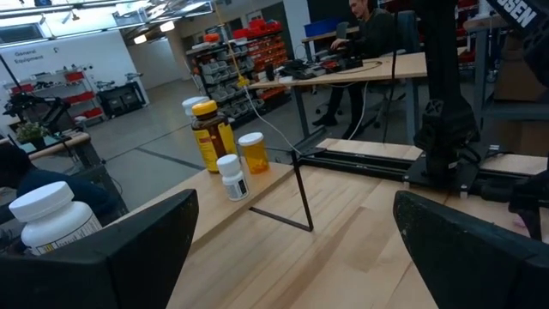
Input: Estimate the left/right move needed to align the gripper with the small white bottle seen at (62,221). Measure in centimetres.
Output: 23.5 centimetres left, roughly.
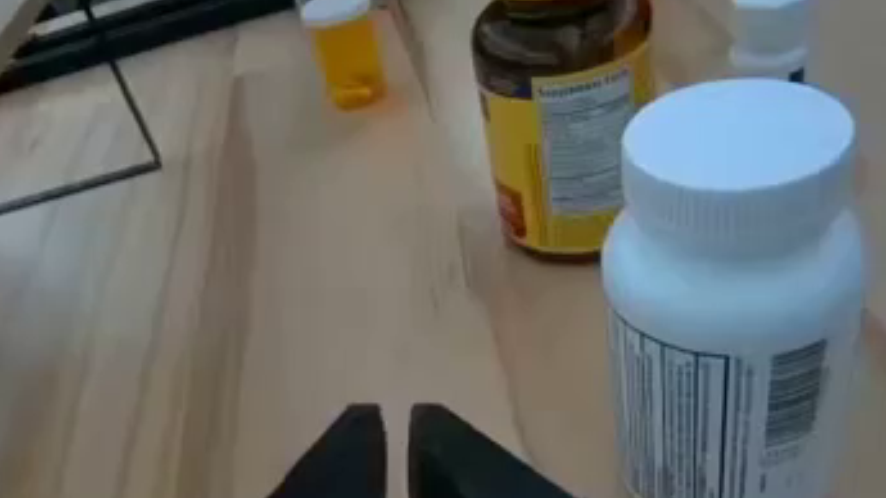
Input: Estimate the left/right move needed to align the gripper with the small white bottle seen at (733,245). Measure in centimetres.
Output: 8.6 centimetres right, roughly.
